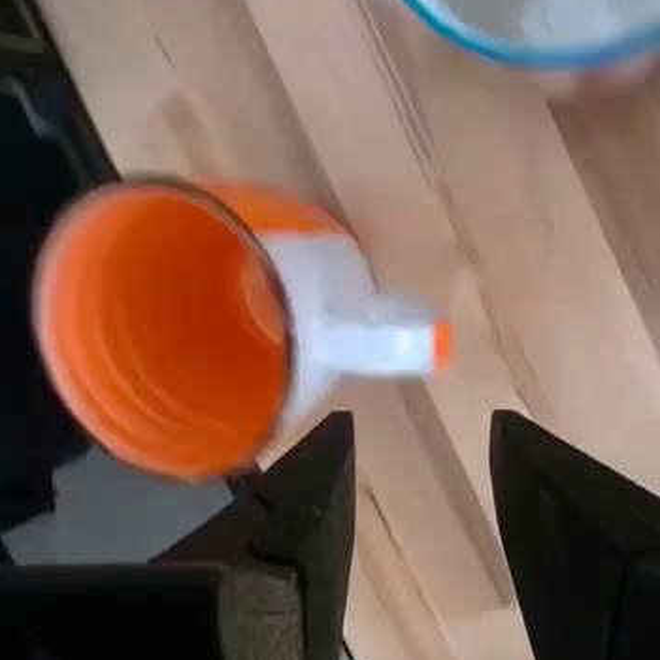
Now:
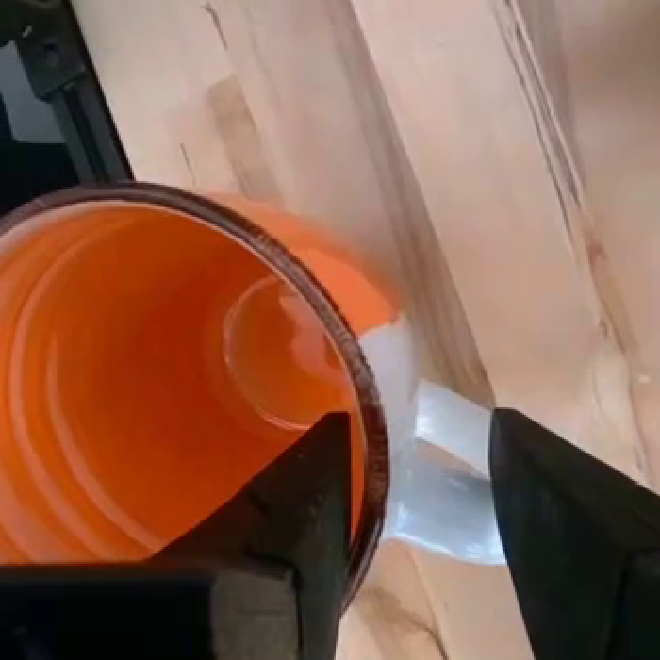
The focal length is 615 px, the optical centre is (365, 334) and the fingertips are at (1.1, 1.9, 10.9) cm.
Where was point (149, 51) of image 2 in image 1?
[118, 75]
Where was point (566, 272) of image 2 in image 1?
[428, 211]
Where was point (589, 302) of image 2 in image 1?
[447, 233]
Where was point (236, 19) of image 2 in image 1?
[179, 46]
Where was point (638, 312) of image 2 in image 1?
[480, 235]
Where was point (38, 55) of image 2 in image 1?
[32, 83]
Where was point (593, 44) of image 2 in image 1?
[431, 45]
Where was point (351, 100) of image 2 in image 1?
[262, 93]
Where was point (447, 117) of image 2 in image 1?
[332, 101]
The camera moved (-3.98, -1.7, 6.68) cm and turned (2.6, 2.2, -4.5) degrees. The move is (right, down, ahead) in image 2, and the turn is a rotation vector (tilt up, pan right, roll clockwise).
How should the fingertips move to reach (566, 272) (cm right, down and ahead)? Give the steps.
In image 1: (428, 211)
Lens distortion: small
Without the rotation = (428, 211) rotated by (-2.6, -2.2, 4.5) degrees = (412, 244)
Disparity in x = 412 - 566 = -154 px
Pixels from centre = 412 - 365 = 47 px
Depth = (focal length · move right - pixels from centre · move ahead) / disparity = (615 · (-3.98) - 47 · 6.68) / (-154) = (-2447.7 - 313.96) / (-154) = -2761.66 / (-154) = 17.9 cm
Right of the camera = (x - centre x) · depth / focal length = (566 - 365) · 17.9 / 615 = 5.9 cm
Down from the camera = (y - centre y) · depth / focal length = (272 - 334) · 17.9 / 615 = -1.8 cm
From the fingertips = (right, down, depth) - fingertips = (5.9, -1.8, 17.9) - (1.1, 1.9, 10.9) = (4.8, -3.7, 7.0) cm
Between the fingers? no
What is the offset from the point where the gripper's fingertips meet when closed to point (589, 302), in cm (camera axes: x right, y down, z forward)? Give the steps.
In image 1: (447, 233)
Lens distortion: small
Without the rotation = (447, 233) rotated by (-2.6, -2.2, 4.5) degrees = (429, 268)
Disparity in x = 429 - 589 = -160 px
Pixels from centre = 429 - 365 = 64 px
Depth = (focal length · move right - pixels from centre · move ahead) / disparity = (615 · (-3.98) - 64 · 6.68) / (-160) = (-2447.7 - 427.52) / (-160) = -2875.22 / (-160) = 18.0 cm
Right of the camera = (x - centre x) · depth / focal length = (589 - 365) · 18.0 / 615 = 6.6 cm
Down from the camera = (y - centre y) · depth / focal length = (302 - 334) · 18.0 / 615 = -0.9 cm
From the fingertips = (right, down, depth) - fingertips = (6.6, -0.9, 18.0) - (1.1, 1.9, 10.9) = (5.5, -2.8, 7.1) cm
Between the fingers? no
